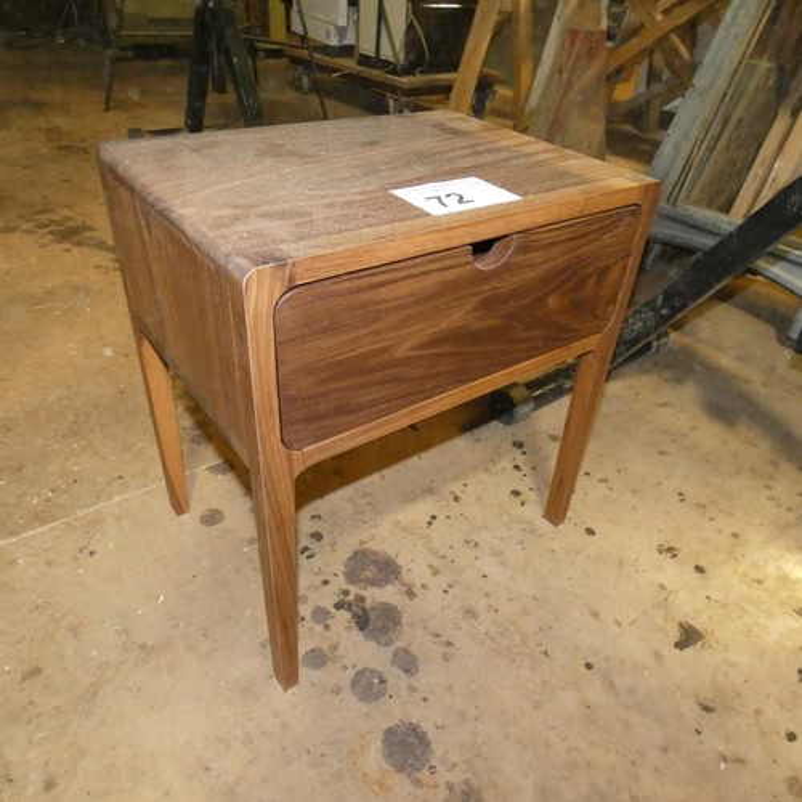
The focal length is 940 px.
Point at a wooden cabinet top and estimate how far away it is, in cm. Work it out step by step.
Position in the image: (350, 188)
Opposite edges: (114, 178), (648, 183)
Size in pixels = √((648 - 114)² + (183 - 178)²) = 534 px
Physical size ≈ 60.1 cm
Depth = focal length × physical size / size in pixels = 940 × 60.1 / 534 = 105.8 cm
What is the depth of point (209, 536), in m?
1.471
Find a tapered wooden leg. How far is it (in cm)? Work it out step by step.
Position in the image: (278, 563)
Opposite edges: (273, 457), (287, 688)
Size in pixels = √((287 - 273)² + (688 - 457)²) = 231 px
Physical size ≈ 26.1 cm
Depth = focal length × physical size / size in pixels = 940 × 26.1 / 231 = 106.2 cm
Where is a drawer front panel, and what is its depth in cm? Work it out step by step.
Position in the image: (441, 323)
Opposite edges: (281, 384), (631, 246)
Size in pixels = √((631 - 281)² + (384 - 246)²) = 376 px
Physical size ≈ 41.4 cm
Depth = focal length × physical size / size in pixels = 940 × 41.4 / 376 = 103.5 cm
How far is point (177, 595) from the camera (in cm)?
136.8
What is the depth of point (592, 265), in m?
1.160
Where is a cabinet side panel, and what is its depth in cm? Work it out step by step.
Position in the image: (183, 311)
Opposite edges: (109, 174), (244, 456)
Size in pixels = √((244 - 109)² + (456 - 174)²) = 313 px
Physical size ≈ 34.3 cm
Depth = focal length × physical size / size in pixels = 940 × 34.3 / 313 = 103.0 cm
